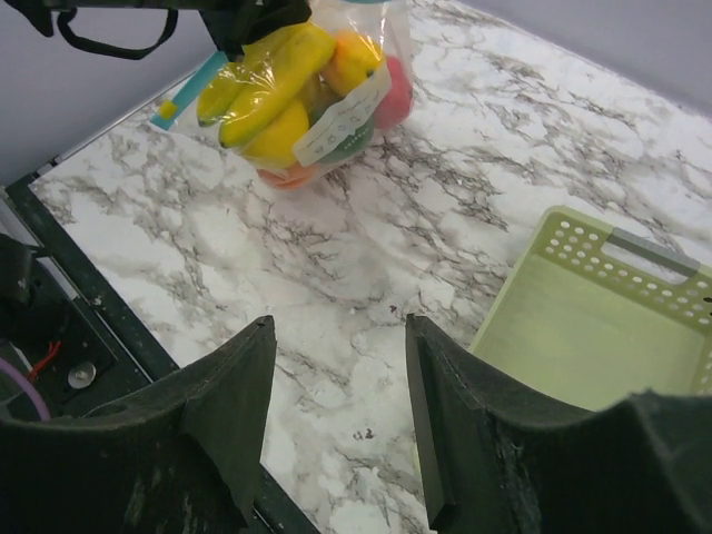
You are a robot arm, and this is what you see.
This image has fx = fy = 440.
Measured along the approach axis, the fingertips are short of the yellow banana located at 303,56 by 11.9 inches.
Counting only the direction the gripper points, the green basket located at 590,328 is ahead of the jaw tips by 6.6 inches.
The lateral offset of the yellow banana located at 303,56 from the gripper fingertips is 1.6 inches to the left.
The off-center distance of the green basket located at 590,328 from the gripper centerline is 10.0 inches to the right.
